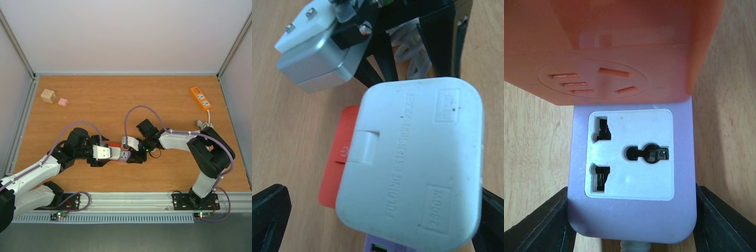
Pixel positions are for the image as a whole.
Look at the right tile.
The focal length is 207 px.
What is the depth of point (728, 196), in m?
0.095
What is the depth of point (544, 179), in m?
0.118
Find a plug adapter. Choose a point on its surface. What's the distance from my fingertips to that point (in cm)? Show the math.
Where the fingertips would meet: at (633, 197), depth ≈ 9.5 cm
Plug adapter: at (631, 220), depth ≈ 7.4 cm
Ahead = object depth - fingertip depth = 7.4 - 9.5 = -2.1 cm
Right of the fingertips ≈ -0.1 cm
Down from the fingertips ≈ 0.1 cm
Distance = √(ahead² + right² + down²) = √((-2.1)² + (-0.1)² + 0.1²) = 2.1 cm
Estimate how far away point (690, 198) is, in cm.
7.4
